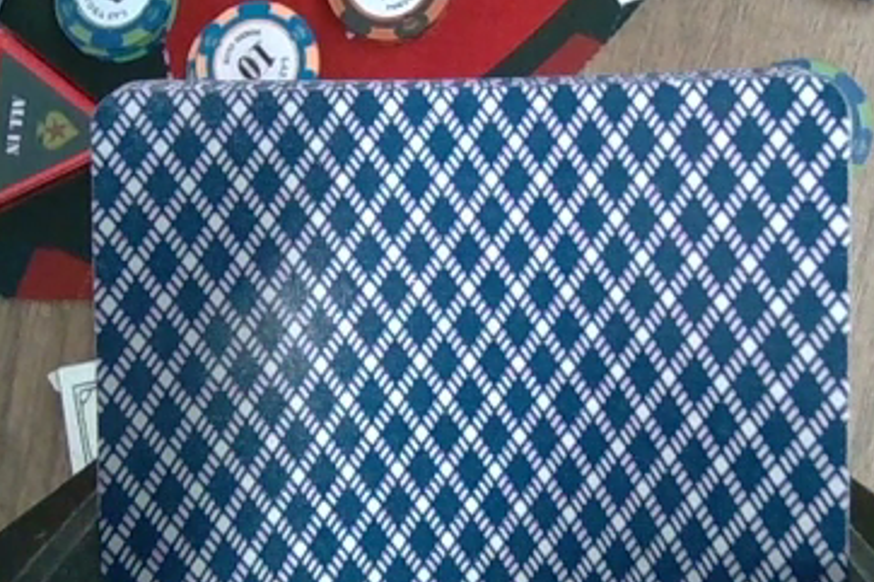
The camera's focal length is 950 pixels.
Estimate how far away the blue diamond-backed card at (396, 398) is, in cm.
7.4
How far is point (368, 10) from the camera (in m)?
0.290
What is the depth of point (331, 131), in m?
0.076
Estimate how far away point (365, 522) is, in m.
0.074
